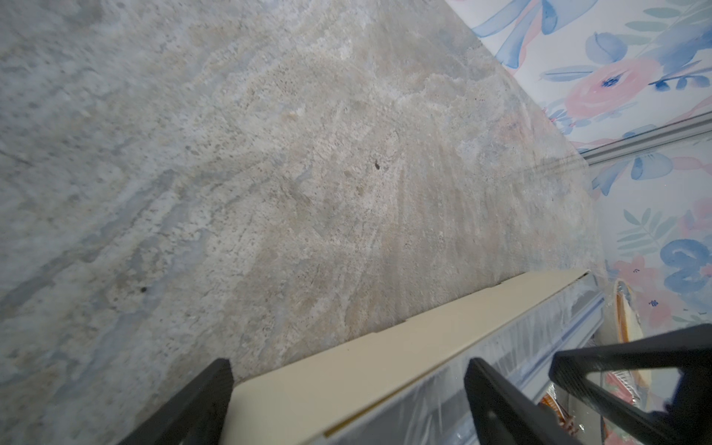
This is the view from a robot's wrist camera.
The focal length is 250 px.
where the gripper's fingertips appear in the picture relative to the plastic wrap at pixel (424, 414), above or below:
Above.
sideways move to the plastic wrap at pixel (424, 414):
2.7 cm to the right.
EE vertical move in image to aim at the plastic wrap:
Down.
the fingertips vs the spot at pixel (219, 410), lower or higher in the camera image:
Higher.
